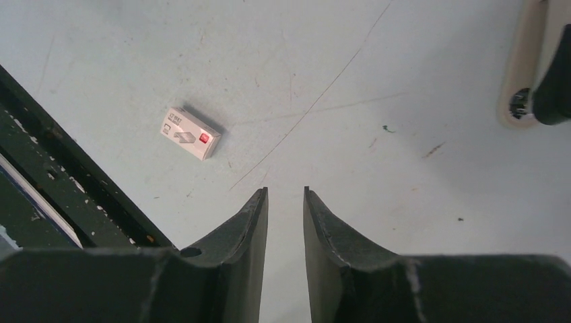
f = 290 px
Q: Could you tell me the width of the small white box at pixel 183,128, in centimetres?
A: approximately 3.2 centimetres
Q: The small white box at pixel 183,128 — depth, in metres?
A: approximately 0.285 metres
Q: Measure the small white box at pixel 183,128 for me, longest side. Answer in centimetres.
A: approximately 5.8 centimetres
